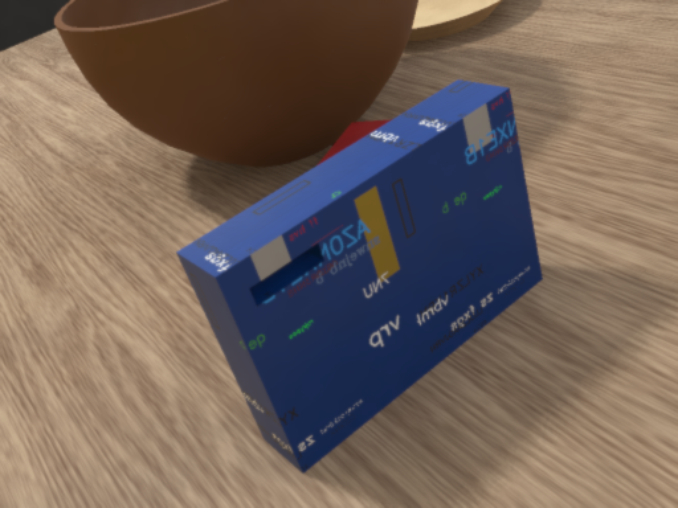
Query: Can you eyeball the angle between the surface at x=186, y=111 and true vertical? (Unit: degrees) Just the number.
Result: 21
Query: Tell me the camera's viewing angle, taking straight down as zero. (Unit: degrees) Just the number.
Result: 59
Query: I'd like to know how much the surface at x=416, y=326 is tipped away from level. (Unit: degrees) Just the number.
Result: 90
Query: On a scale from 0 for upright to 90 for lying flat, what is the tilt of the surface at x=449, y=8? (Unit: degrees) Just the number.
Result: 90
